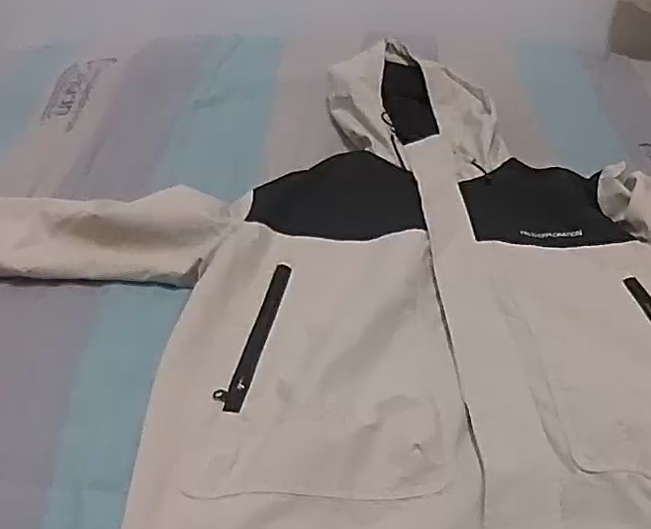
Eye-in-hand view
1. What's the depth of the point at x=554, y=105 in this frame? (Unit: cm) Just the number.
98.0
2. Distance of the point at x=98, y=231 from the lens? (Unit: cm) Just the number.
64.8
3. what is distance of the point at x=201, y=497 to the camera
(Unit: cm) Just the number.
40.1
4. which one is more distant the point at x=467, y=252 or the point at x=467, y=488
point at x=467, y=252
